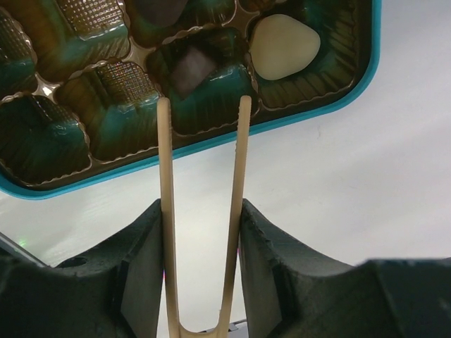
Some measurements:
Q1. From the wrist camera, does the tray located at <39, 82> show up left or right of the gripper?
A1. left

Q2. Work out how far the tray located at <39, 82> is from the camera's viewpoint. (in cm) No need to be exact. Leave out the unit.
A2. 12

